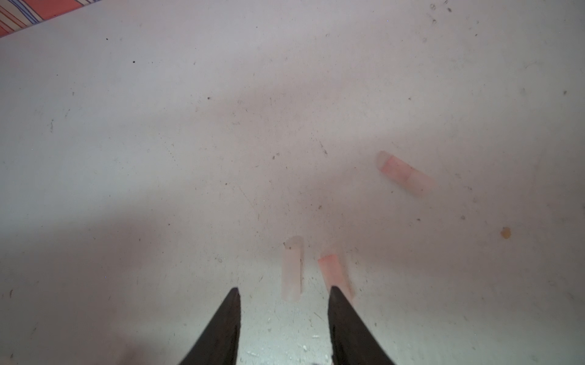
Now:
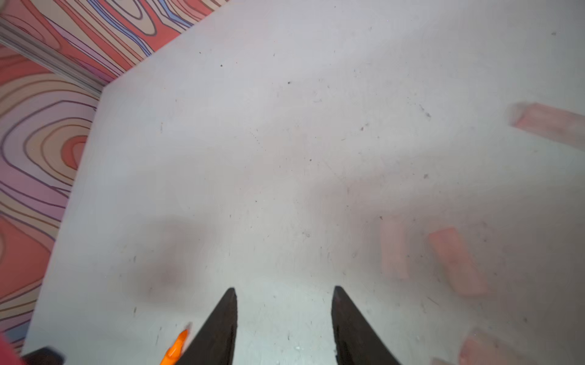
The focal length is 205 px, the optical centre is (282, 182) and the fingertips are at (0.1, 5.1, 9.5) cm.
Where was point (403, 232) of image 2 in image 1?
[300, 256]
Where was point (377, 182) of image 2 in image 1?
[282, 210]
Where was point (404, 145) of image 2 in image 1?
[306, 177]
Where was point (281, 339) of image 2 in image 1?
out of view
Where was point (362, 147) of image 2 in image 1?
[272, 176]
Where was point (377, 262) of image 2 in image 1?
[278, 284]
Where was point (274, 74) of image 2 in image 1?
[195, 85]
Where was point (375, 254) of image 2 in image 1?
[277, 277]
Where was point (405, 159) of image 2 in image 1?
[305, 190]
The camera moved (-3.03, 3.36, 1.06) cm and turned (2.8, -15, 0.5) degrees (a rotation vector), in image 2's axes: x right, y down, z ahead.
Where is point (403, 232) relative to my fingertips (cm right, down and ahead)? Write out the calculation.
In image 1: (300, 256)
Lens distortion: small
Corrected for the turn = (300, 256) rotated by (-2.8, 15, -0.5) degrees = (358, 272)
Parallax in x = 358 - 403 = -45 px
Pixels from centre = 358 - 282 = 76 px
Depth = (focal length × move right - pixels from centre × move ahead) / parallax = (205 × (-3.03) - 76 × 1.06) / (-45) = (-621.15 - 80.56) / (-45) = -701.71 / (-45) = 15.6 cm
Right of the camera ≈ 9.2 cm
Down from the camera ≈ 3.6 cm
Offset = (right, down, depth) - fingertips = (9.2, 3.6, 15.6) - (0.1, 5.1, 9.5) = (9.1, -1.5, 6.1) cm
Between the fingers? no
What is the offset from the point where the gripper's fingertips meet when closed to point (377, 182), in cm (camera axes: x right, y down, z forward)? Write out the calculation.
In image 1: (282, 210)
Lens distortion: small
Corrected for the turn = (282, 210) rotated by (-2.8, 15, -0.5) degrees = (337, 221)
Parallax in x = 337 - 377 = -40 px
Pixels from centre = 337 - 282 = 55 px
Depth = (focal length × move right - pixels from centre × move ahead) / parallax = (205 × (-3.03) - 55 × 1.06) / (-40) = (-621.15 - 58.3) / (-40) = -679.45 / (-40) = 17.0 cm
Right of the camera = (x - centre x) × depth / focal length = (377 - 282) × 17.0 / 205 = 7.9 cm
Down from the camera = (y - centre y) × depth / focal length = (182 - 182) × 17.0 / 205 = 0.0 cm
Offset = (right, down, depth) - fingertips = (7.9, 0.0, 17.0) - (0.1, 5.1, 9.5) = (7.8, -5.1, 7.5) cm
Between the fingers? no
